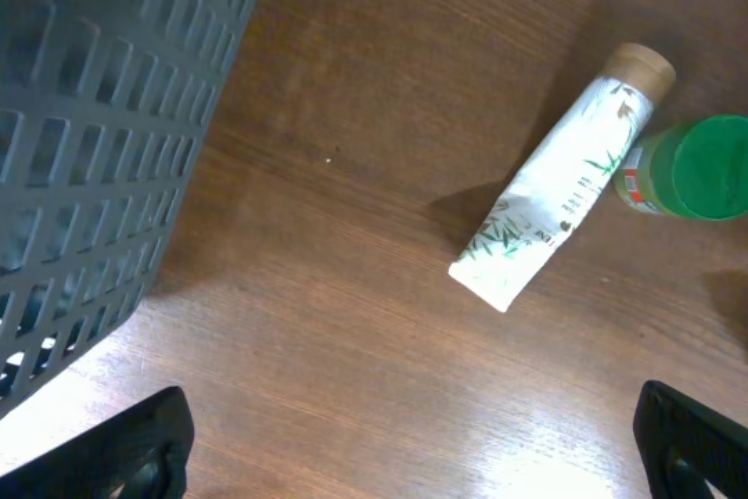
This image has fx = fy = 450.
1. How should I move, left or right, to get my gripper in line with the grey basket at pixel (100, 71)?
left
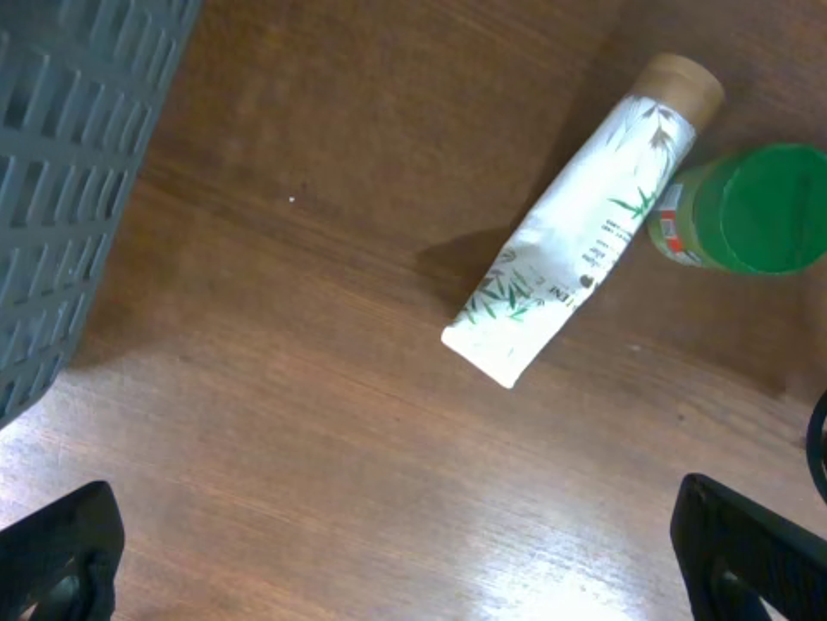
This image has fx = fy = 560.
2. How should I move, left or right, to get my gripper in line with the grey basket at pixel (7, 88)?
left
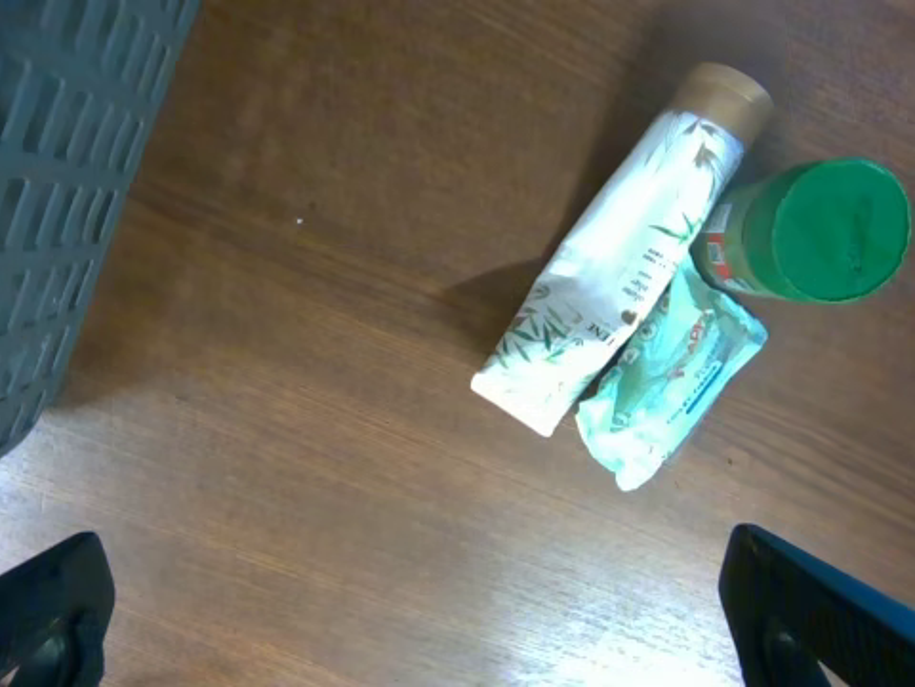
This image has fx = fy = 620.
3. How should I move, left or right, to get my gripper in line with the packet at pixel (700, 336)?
right
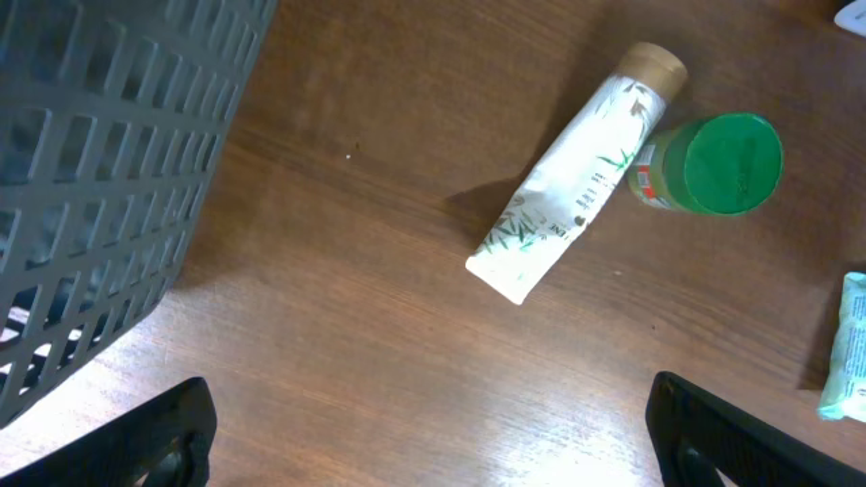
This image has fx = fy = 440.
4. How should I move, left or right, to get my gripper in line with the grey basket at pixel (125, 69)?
left
